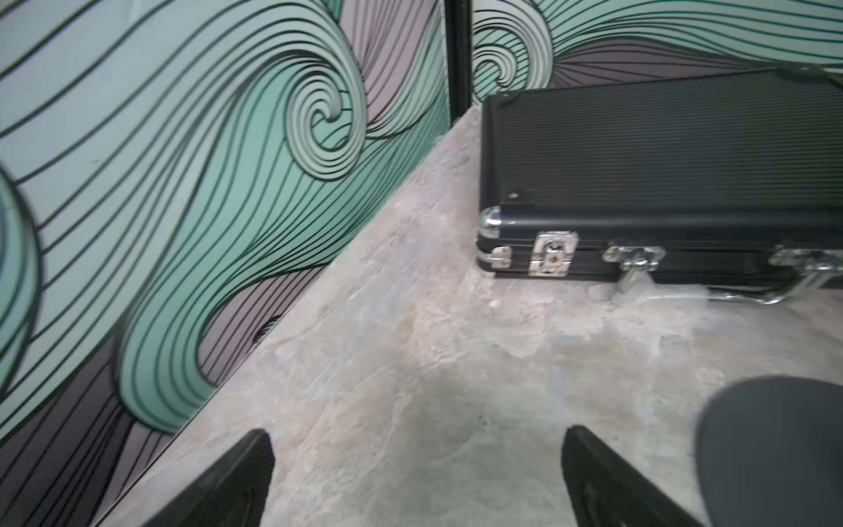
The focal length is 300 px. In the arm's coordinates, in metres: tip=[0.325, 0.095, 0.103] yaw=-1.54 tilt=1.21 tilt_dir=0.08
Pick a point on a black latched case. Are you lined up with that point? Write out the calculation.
Black latched case: at (661, 160)
Where the gripper would land if lowered straight down: (439, 486)
Error right in the image ~ 0.182 m
Error up in the image ~ 0.178 m
Image right, in the arm's axes = (cos(yaw), sin(yaw)) = (cos(-1.54), sin(-1.54)) = (0.031, -1.000)
Image up, in the arm's axes = (-sin(yaw), cos(yaw)) = (1.000, 0.031)
Move = error right * image right + error up * image up = 0.182 * (0.031, -1.000) + 0.178 * (1.000, 0.031) = (0.184, -0.176) m
Target = tip + move = (0.325, 0.095) + (0.184, -0.176) = (0.509, -0.081) m
Distance to move = sqrt(0.184**2 + (-0.176)**2) = 0.255 m
Lined up (within 0.02 m)? 0.255 >= 0.02, so no
